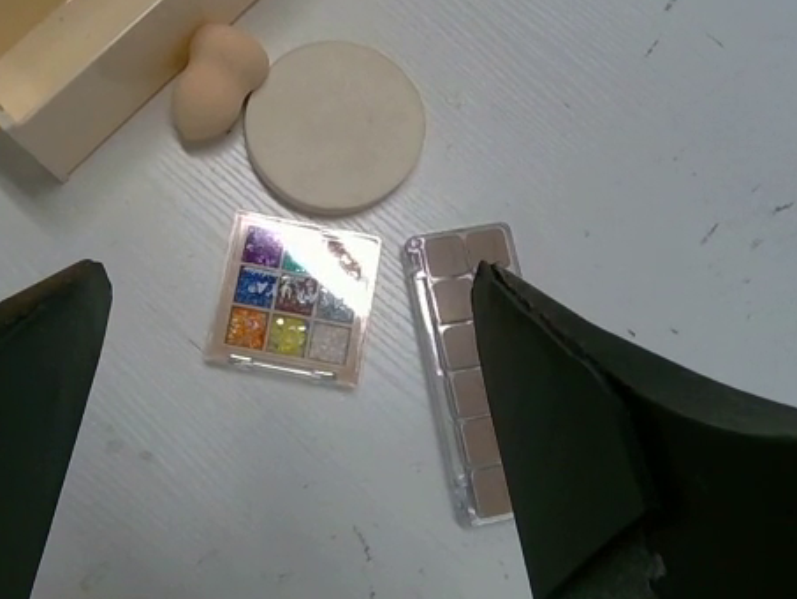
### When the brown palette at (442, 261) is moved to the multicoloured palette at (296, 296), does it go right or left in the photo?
left

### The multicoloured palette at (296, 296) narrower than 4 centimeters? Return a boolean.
false

